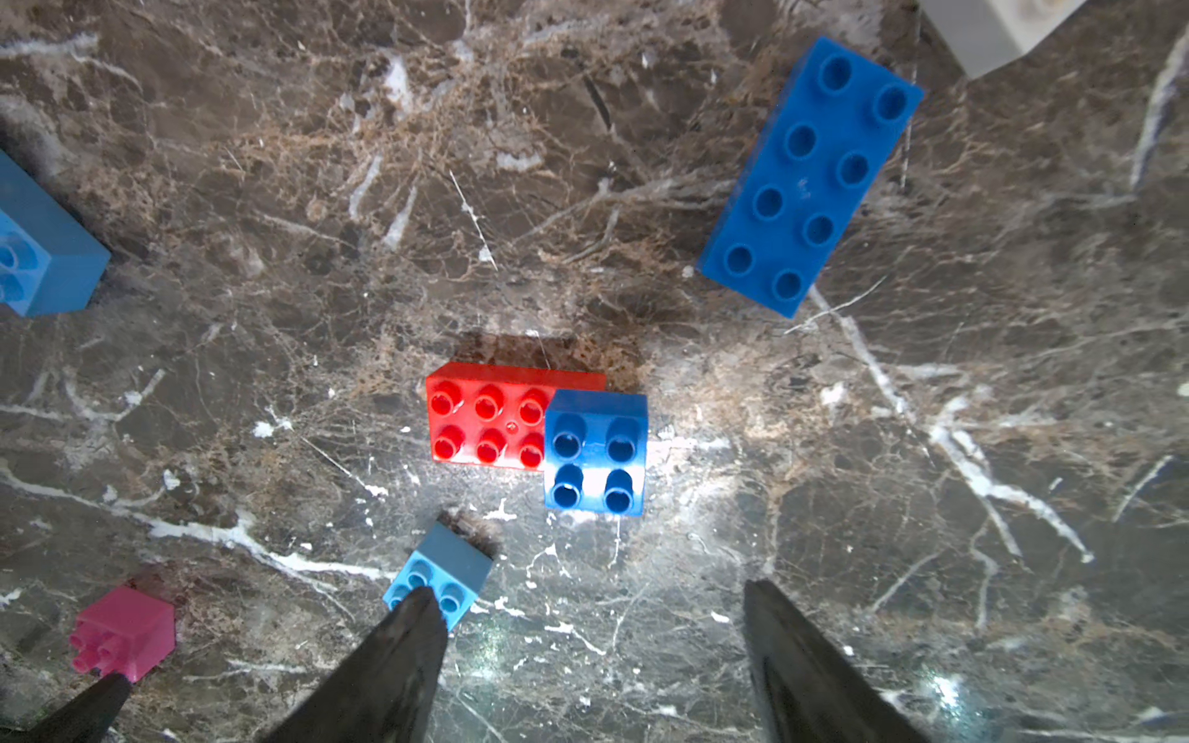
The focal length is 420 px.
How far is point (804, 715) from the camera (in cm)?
7.2
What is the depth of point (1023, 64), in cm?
12.2
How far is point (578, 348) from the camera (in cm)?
16.0
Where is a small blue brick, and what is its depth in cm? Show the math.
Pixel: (840, 117)
Edges: (754, 149), (857, 206)
Size in pixels = sqrt((857 - 754)**2 + (206 - 149)**2) = 118 px
Physical size ~ 3.3 cm
Depth = focal length * physical size / size in pixels = 420 * 3.3 / 118 = 11.7 cm
